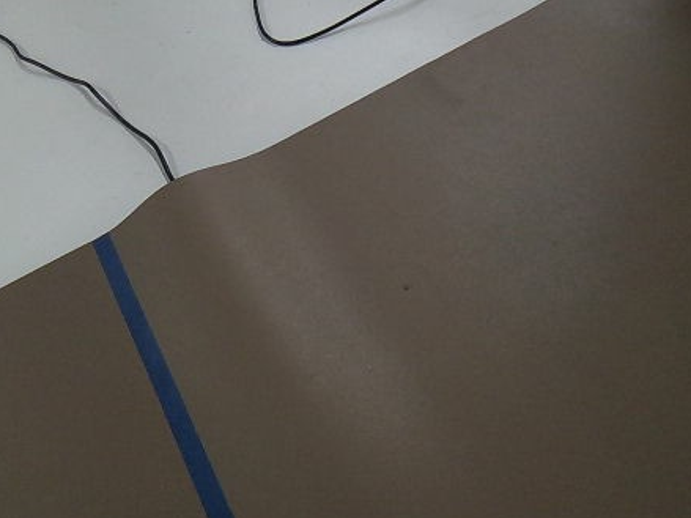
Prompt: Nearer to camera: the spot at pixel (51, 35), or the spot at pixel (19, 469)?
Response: The spot at pixel (19, 469).

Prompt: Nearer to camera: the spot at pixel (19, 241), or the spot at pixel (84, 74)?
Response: The spot at pixel (19, 241).

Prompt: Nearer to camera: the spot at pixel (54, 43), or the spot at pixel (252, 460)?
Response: The spot at pixel (252, 460).

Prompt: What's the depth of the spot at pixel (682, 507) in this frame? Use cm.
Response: Roughly 27.4 centimeters from the viewpoint.

